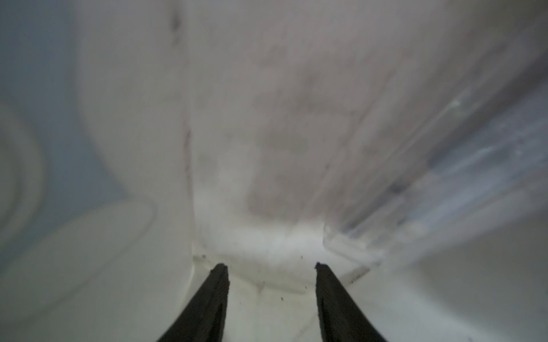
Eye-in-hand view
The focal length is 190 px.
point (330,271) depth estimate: 3.5 in.
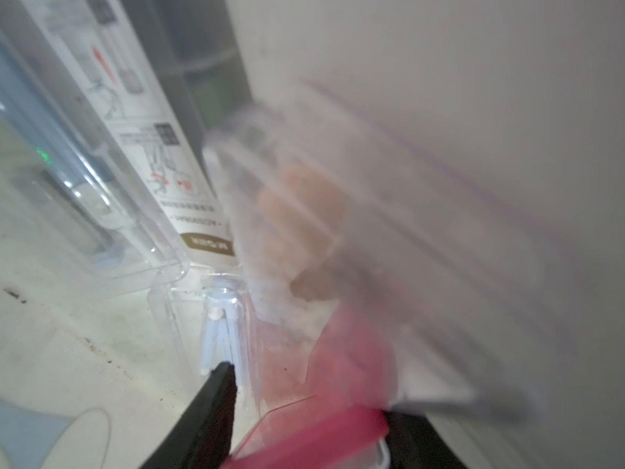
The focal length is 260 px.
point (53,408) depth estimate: 4.6 in.
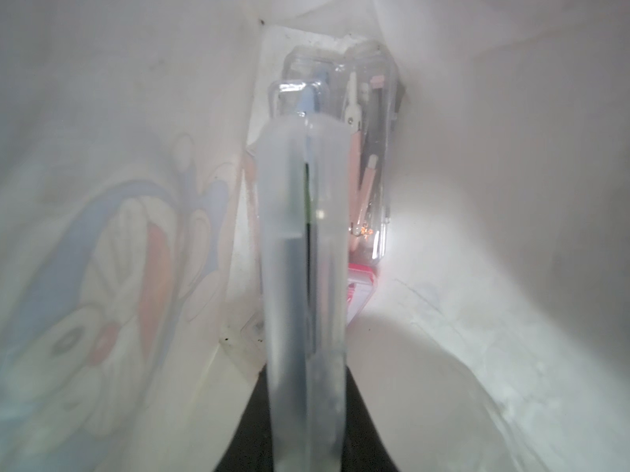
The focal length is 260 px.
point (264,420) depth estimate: 2.7 in.
